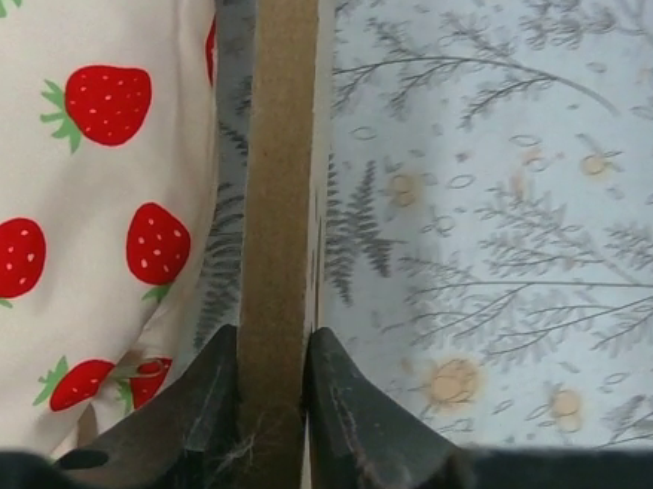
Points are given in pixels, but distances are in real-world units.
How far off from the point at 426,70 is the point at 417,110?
1.8cm

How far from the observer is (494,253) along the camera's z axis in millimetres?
269

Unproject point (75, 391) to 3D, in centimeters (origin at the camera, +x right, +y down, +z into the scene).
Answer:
(-5.4, 3.1, 13.2)

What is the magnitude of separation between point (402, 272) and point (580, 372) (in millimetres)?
80

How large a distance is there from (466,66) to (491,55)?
0.038ft

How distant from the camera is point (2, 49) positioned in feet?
0.412

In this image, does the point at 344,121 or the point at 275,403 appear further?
the point at 344,121

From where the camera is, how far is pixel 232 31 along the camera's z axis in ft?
0.929

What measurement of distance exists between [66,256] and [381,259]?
15.8 cm

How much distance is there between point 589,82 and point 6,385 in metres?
0.250

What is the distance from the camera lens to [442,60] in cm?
28.0

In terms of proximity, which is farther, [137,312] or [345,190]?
[345,190]

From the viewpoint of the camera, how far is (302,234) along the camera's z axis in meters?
0.117

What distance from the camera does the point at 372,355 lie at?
0.264m

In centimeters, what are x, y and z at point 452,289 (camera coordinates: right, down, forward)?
(5.1, 1.8, 26.7)

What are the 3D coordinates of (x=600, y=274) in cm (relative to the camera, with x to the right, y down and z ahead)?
(10.9, 1.2, 26.6)

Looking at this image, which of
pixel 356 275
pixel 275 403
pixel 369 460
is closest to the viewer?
pixel 369 460

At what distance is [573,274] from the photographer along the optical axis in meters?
0.267

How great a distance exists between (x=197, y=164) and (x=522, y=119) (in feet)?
0.592

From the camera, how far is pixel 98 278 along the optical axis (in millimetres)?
132

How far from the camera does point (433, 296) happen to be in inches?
10.50

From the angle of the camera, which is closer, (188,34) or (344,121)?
(188,34)

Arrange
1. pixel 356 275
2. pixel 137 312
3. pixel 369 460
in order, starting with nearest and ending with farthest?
pixel 369 460, pixel 137 312, pixel 356 275
